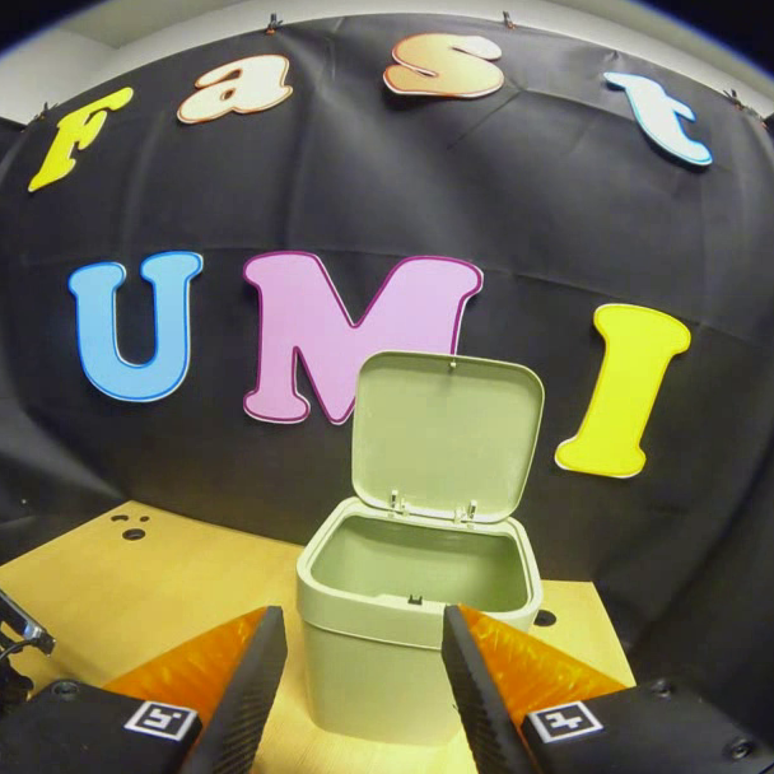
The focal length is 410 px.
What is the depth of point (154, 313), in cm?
59.1
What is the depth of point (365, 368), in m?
0.402
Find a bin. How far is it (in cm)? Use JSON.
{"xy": [419, 546], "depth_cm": 47.5}
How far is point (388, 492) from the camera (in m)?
0.450
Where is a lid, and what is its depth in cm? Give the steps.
Pixel: (447, 406)
Edges: (352, 425), (533, 446)
Apparent span = √((533 − 352)² + (446 − 425)²) = 182 px
Actual span ≈ 18.9 cm
Depth = focal length × actual span / apparent span = 410 × 18.9 / 182 = 42.6 cm
